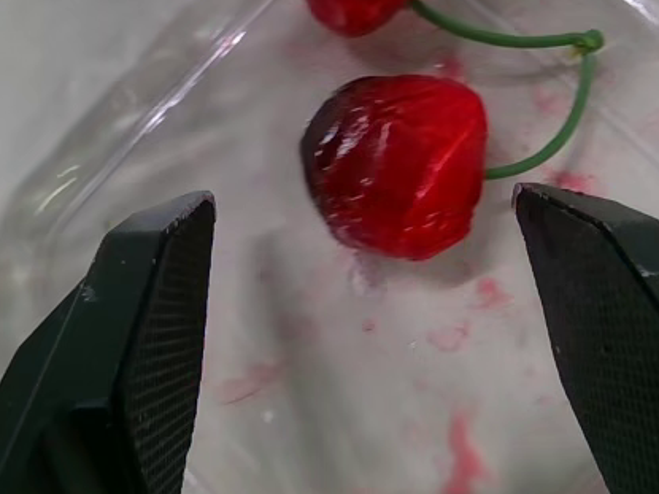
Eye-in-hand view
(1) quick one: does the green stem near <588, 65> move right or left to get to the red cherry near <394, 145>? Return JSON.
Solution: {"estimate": "left"}
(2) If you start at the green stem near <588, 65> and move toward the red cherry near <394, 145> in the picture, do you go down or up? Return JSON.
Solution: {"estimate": "down"}
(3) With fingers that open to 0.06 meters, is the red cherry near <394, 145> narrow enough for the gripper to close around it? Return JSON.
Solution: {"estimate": true}
